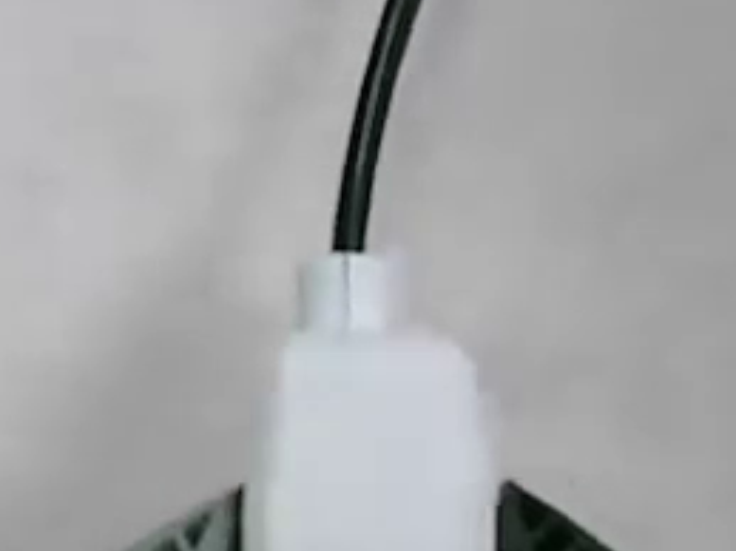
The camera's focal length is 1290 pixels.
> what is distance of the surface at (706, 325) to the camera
That's 5.5 in.
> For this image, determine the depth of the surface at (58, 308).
5.5 in, roughly.
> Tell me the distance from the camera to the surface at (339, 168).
Roughly 5.3 in from the viewpoint.
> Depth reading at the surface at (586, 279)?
5.4 in from the camera.
